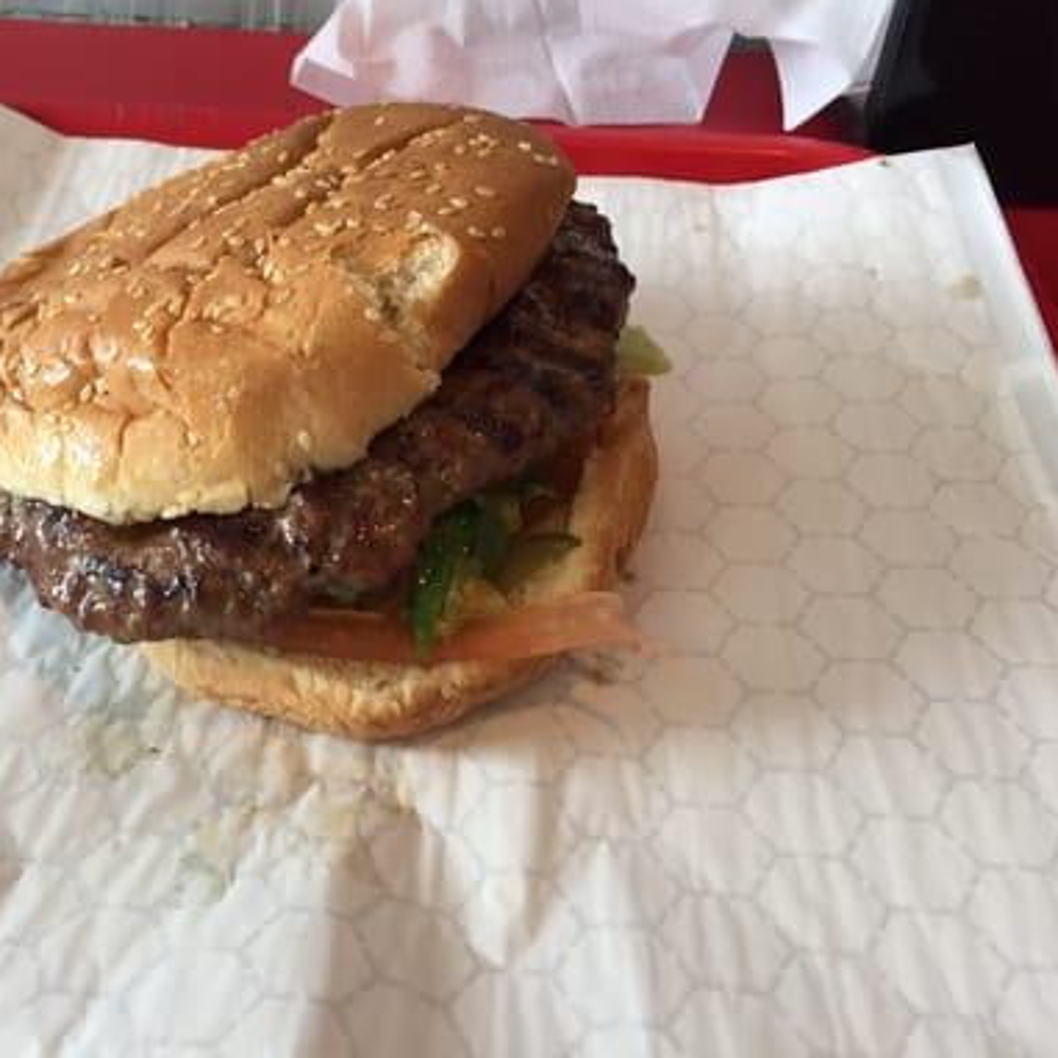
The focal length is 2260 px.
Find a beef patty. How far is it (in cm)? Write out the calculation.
Position in the image: (345, 506)
Opposite edges: (51, 606), (617, 334)
Size in the image = √((617 - 51)² + (606 - 334)²) = 628 px
Actual size ≈ 10.2 cm
Depth = focal length × actual size / size in the image = 2260 × 10.2 / 628 = 36.7 cm
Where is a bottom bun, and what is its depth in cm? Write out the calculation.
Position in the image: (440, 684)
Opposite edges: (234, 706), (651, 495)
Size in the image = √((651 - 234)² + (706 - 495)²) = 467 px
Actual size ≈ 7.8 cm
Depth = focal length × actual size / size in the image = 2260 × 7.8 / 467 = 37.7 cm
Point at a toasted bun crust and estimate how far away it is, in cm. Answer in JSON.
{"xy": [254, 312], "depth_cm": 36.6}
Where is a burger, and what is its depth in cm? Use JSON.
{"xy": [323, 420], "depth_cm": 35.7}
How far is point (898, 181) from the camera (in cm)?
46.5
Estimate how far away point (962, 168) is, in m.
0.460
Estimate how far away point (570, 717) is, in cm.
37.9
